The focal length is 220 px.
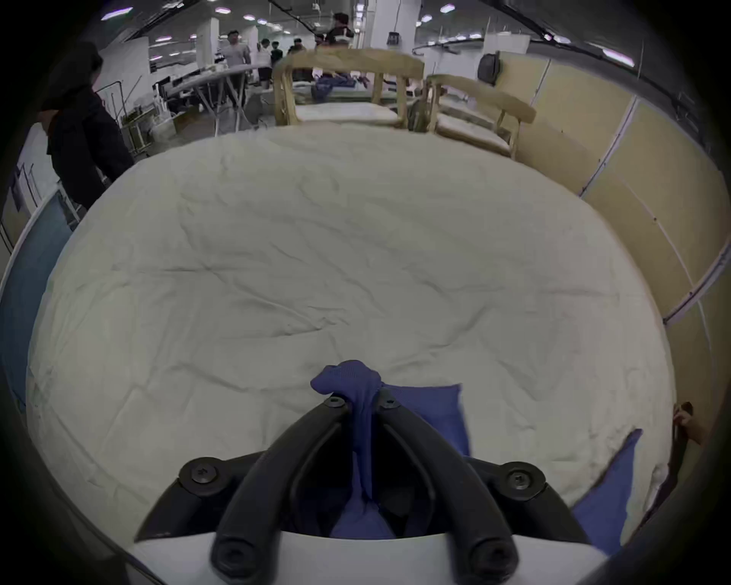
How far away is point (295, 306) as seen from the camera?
0.557 ft

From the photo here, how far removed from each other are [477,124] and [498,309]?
162.1 cm

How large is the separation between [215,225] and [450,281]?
27.0 cm

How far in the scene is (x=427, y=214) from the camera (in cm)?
25.3

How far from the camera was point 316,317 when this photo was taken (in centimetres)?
16.7

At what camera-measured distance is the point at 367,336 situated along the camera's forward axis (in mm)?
164

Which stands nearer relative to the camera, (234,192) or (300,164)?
(234,192)

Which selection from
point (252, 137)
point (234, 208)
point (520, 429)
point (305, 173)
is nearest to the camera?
point (520, 429)

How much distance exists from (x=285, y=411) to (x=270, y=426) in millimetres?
16

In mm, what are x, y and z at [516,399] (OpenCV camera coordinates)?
(131, 93, 144)

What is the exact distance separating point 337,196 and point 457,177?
0.232 metres

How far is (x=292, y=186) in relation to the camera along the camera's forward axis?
0.258 metres

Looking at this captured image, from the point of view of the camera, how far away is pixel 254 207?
0.758 ft

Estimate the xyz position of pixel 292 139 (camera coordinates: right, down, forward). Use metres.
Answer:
(-0.155, -0.326, 0.366)

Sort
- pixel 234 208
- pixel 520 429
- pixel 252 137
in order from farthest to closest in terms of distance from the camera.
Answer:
pixel 252 137 → pixel 234 208 → pixel 520 429

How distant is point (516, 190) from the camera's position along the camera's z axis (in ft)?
1.196

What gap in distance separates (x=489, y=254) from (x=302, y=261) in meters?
0.211

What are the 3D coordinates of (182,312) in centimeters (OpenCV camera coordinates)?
(-16.7, 1.8, 15.2)

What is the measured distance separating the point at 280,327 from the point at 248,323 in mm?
28

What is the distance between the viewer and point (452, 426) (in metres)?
0.129

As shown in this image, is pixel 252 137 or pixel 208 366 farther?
pixel 252 137

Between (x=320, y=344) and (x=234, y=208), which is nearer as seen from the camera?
(x=320, y=344)

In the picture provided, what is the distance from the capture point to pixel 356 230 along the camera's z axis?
8.77 inches
